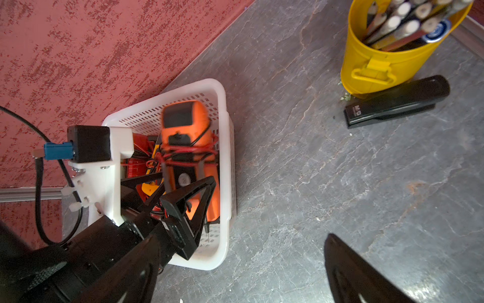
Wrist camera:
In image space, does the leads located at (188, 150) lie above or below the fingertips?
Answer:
The leads located at (188, 150) appears above the fingertips in the photo.
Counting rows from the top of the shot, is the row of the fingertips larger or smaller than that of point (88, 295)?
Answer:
The row number is smaller for the fingertips.
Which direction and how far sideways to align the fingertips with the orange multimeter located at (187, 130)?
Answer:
7.5 centimeters left.
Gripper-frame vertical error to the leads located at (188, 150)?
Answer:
Move 2.1 centimeters down.
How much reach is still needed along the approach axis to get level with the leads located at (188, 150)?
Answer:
Roughly 15.0 centimeters.
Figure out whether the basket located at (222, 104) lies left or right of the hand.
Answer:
For the basket located at (222, 104), it's left.
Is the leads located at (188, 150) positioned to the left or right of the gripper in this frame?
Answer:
Easy: left.
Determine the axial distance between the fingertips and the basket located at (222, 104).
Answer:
19.3 centimeters forward.
